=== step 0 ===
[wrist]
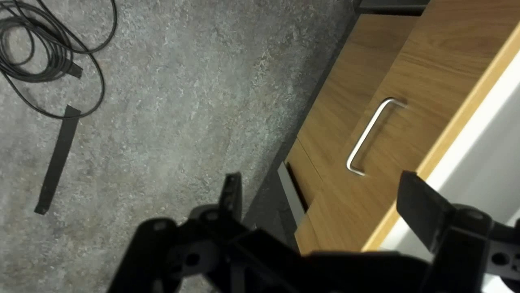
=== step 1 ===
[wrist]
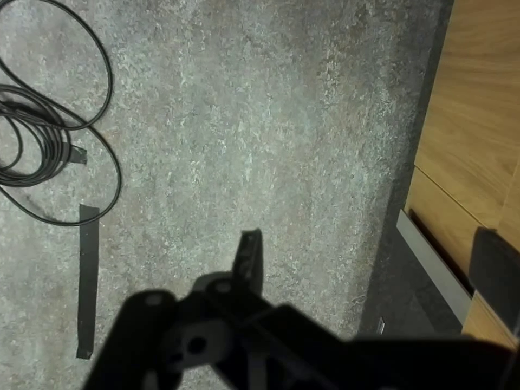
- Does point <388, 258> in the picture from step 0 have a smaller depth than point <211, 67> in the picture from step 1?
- Yes.
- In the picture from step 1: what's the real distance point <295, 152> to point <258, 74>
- 0.207 m.
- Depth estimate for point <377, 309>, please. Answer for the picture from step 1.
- 1.018 m.
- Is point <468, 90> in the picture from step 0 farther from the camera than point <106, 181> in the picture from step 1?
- No.
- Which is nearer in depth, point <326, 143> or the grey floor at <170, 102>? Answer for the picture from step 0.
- Point <326, 143>.
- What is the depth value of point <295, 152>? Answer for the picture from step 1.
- 0.998 m.
